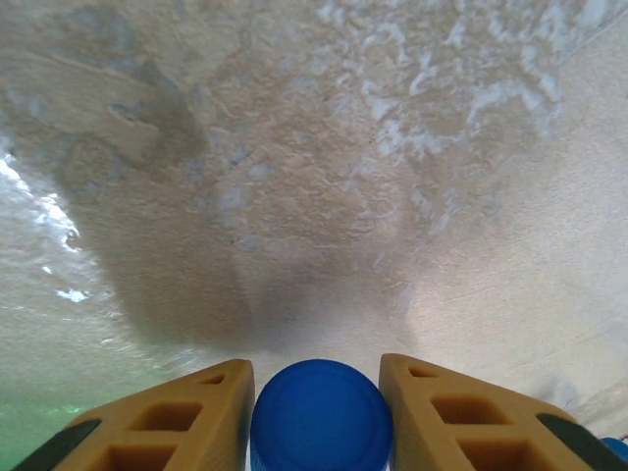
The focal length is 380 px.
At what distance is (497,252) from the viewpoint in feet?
0.353

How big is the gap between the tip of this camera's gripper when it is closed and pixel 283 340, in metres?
0.013

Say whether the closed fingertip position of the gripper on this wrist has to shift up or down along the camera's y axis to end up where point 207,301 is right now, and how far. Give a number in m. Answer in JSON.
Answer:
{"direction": "up", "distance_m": 0.019}

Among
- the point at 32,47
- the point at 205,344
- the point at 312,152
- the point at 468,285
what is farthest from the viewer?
the point at 468,285

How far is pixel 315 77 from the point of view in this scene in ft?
0.198

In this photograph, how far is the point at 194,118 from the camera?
0.192ft

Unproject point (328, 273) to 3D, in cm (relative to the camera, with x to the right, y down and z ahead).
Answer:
(0.4, 0.9, 9.0)

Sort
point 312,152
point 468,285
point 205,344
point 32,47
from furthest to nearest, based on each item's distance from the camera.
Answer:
point 468,285 → point 205,344 → point 312,152 → point 32,47

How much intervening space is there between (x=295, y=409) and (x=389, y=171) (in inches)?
2.02

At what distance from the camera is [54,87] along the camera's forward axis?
0.050m

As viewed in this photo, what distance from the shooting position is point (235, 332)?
0.093 metres

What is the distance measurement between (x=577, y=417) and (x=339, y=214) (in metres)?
0.306

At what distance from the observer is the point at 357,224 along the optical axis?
0.083 meters

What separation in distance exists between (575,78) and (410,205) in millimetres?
41

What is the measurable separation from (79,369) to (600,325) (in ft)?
0.666

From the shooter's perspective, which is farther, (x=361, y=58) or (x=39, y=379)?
(x=39, y=379)

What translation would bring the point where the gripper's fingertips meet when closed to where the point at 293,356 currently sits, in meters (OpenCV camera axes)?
(-0.005, 0.001, 0.014)

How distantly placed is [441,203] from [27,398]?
0.103 metres

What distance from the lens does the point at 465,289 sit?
11.5 centimetres

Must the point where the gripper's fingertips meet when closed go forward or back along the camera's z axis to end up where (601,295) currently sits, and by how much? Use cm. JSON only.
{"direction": "forward", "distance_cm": 5.7}

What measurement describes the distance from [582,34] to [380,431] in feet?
0.279

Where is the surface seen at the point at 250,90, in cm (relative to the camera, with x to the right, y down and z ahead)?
(-0.9, -2.2, 5.9)

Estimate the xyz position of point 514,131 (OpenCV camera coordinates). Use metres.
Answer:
(0.044, -0.022, 0.081)

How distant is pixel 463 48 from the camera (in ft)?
0.214

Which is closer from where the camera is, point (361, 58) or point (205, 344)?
point (361, 58)

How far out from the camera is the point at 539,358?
0.173 meters
